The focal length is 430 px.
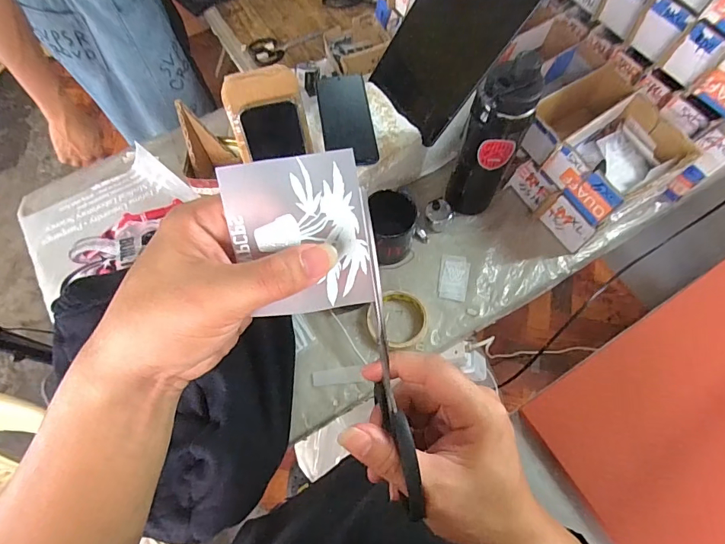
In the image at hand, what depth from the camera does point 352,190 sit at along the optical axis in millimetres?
222

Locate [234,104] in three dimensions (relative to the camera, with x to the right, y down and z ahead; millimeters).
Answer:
(-173, -226, 576)

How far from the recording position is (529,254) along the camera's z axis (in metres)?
0.713

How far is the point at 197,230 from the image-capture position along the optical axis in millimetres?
214

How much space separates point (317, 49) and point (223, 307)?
0.941 meters

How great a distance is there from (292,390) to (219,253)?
1.451 feet

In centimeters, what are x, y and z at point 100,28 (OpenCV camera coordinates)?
(-52.2, -48.6, 85.2)

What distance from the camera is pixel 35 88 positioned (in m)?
0.751

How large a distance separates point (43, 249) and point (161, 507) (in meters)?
0.510

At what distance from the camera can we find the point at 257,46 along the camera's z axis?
0.940 m

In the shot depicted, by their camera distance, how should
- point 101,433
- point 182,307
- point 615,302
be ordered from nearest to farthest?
point 182,307, point 101,433, point 615,302

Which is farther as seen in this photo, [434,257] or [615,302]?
[615,302]

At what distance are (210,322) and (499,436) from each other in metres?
0.170

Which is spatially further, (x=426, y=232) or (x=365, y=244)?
(x=426, y=232)

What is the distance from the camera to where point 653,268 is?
138.7cm

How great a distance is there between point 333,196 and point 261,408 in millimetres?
403

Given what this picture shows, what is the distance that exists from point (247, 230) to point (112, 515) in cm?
17.8

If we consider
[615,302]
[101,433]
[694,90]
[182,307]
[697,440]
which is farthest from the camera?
[615,302]

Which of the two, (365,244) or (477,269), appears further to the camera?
(477,269)

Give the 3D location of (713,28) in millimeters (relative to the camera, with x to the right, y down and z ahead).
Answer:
(469, -325, 569)

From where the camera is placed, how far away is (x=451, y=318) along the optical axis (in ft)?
2.191

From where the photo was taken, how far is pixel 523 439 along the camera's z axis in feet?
1.600

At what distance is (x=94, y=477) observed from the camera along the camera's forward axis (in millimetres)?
225
